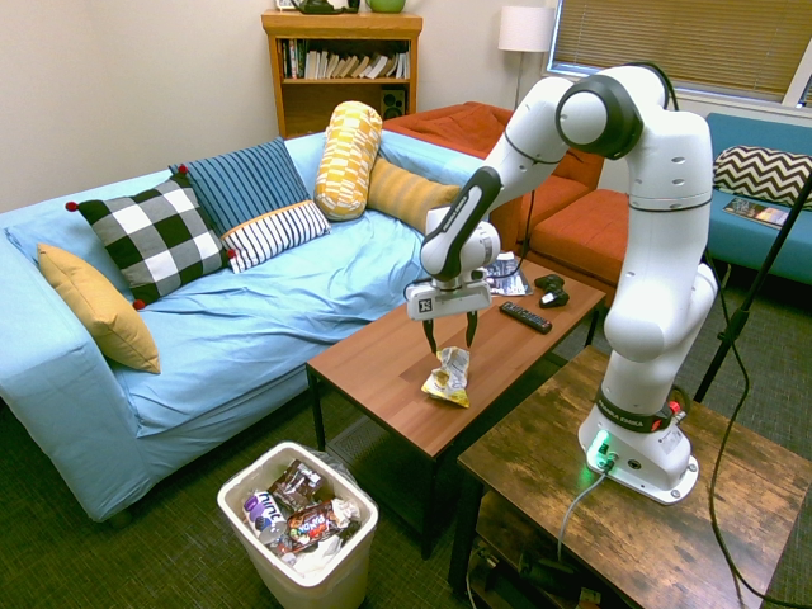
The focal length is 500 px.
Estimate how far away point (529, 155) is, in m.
0.82
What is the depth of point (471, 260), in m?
0.99
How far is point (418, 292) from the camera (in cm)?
112.6
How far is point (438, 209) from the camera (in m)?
1.06
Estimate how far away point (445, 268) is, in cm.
96.2
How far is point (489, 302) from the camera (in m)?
1.18
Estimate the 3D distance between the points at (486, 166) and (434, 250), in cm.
18.6
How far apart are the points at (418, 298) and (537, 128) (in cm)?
46.7
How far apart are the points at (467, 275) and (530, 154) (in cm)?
36.2
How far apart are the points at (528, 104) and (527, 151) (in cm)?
7.1
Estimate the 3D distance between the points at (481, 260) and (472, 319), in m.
0.22
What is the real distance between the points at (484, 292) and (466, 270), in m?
0.18
